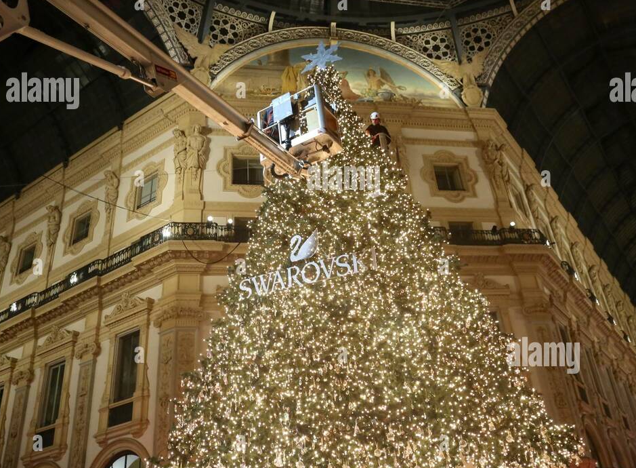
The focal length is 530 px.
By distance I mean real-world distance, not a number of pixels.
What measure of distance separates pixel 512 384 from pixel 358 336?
3377 mm

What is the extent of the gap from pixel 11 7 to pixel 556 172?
29276 mm

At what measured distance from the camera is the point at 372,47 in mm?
23534

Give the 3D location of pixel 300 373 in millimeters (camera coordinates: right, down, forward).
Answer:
(-301, 2471, 9635)

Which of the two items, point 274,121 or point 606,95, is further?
point 606,95

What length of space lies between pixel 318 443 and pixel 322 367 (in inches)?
48.5

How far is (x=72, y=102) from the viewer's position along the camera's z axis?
75.9ft

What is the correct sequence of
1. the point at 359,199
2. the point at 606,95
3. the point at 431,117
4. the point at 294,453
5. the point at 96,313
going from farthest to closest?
1. the point at 606,95
2. the point at 431,117
3. the point at 96,313
4. the point at 359,199
5. the point at 294,453

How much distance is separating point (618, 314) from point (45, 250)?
3225 centimetres

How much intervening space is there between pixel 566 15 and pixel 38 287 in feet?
84.9

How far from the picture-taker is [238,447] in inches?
379

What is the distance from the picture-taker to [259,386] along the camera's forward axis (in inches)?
387

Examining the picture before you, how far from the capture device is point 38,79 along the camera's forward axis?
22.8 meters

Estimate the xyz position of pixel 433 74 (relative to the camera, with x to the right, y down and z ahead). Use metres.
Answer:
(5.20, -7.19, 23.52)

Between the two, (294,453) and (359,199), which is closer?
(294,453)

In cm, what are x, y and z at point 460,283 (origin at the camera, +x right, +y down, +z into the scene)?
(306, 105, 1132)

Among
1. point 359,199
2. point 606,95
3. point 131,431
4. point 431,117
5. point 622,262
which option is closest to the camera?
point 359,199

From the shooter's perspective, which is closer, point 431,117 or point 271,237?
point 271,237

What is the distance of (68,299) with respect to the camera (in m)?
19.3

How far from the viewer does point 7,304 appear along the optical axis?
22552 millimetres

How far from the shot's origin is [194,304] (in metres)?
16.6

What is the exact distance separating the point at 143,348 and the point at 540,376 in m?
12.3

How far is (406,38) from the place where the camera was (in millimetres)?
24039
